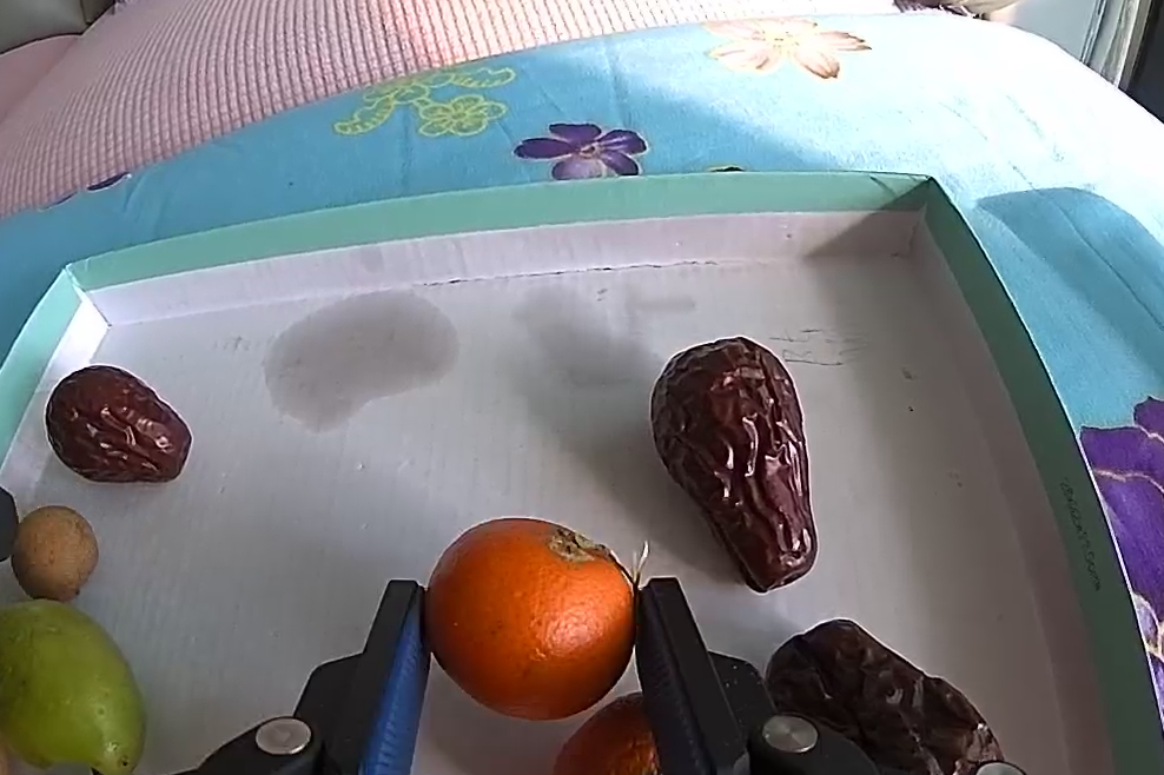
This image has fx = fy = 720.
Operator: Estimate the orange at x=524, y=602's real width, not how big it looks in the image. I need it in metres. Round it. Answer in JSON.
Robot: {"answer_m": 0.03}
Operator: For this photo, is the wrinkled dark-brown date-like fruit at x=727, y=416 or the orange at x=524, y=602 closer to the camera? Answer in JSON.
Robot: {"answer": "orange"}
